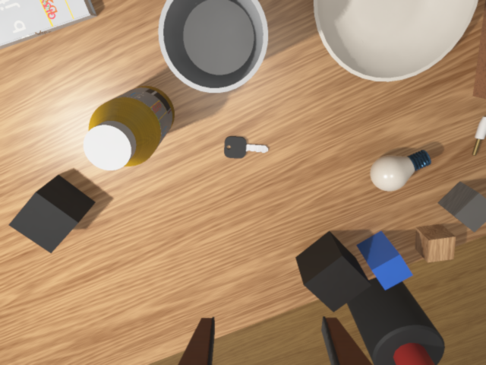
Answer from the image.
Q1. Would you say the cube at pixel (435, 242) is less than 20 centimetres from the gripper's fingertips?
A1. no

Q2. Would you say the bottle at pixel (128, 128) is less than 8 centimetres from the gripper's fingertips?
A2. no

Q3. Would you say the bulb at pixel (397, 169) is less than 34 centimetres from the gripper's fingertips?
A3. yes

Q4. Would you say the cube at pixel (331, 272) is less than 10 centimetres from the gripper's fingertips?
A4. no

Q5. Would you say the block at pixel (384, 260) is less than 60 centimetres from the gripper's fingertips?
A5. yes

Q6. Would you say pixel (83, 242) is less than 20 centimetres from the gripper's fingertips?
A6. no

